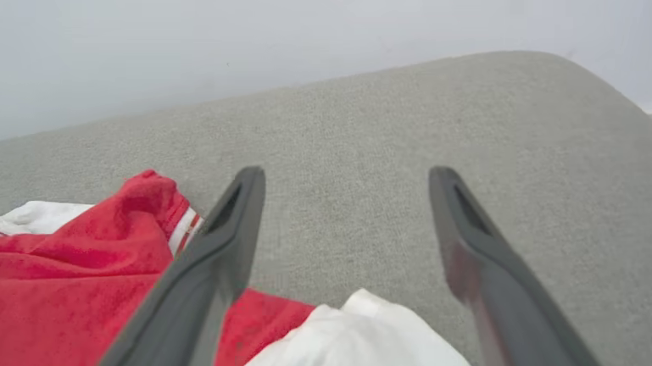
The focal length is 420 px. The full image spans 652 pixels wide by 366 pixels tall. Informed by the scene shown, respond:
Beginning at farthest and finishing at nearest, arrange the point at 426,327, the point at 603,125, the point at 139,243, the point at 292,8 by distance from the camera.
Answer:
the point at 292,8 → the point at 603,125 → the point at 139,243 → the point at 426,327

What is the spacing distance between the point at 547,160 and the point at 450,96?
119 mm

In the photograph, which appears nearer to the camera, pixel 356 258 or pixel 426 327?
pixel 426 327

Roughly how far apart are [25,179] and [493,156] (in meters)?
0.424

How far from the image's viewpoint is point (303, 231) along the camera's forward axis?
287mm

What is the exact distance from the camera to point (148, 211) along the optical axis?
281 mm

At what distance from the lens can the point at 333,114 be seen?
39.4 cm

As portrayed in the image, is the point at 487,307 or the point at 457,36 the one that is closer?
the point at 487,307

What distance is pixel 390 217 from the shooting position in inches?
11.26

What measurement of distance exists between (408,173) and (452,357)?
0.161 m

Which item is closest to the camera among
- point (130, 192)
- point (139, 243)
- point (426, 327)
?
point (426, 327)

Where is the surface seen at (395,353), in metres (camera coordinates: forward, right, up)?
(0.180, 0.030, -0.073)

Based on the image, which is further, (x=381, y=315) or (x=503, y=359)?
(x=381, y=315)

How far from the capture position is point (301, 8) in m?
0.579

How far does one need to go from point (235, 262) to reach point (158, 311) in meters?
0.019

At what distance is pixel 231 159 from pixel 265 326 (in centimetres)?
18.6

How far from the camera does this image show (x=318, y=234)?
0.283 m

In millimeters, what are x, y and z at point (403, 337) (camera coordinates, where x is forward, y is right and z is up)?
(187, 35, -69)

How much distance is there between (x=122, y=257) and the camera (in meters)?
0.241

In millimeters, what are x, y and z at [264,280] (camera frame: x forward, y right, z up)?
(263, -38, -60)

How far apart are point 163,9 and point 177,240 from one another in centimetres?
42.0

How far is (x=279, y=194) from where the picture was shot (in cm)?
31.7

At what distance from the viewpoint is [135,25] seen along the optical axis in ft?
1.888
